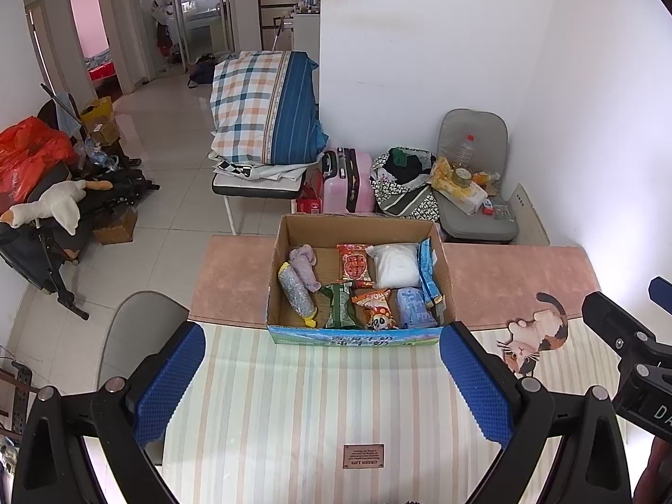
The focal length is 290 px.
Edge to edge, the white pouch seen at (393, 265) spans 9.3 centimeters.
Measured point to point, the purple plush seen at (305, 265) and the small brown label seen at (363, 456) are 39.6 centimeters apart.
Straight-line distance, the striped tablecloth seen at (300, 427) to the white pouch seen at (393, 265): 36.5 centimeters.
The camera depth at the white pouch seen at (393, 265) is 57.7 centimeters.
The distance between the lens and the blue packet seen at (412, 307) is 53.3 centimeters.
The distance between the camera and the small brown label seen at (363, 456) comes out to 39.9 centimeters.
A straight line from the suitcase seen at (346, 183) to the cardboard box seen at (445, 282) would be 72.3 centimeters long.
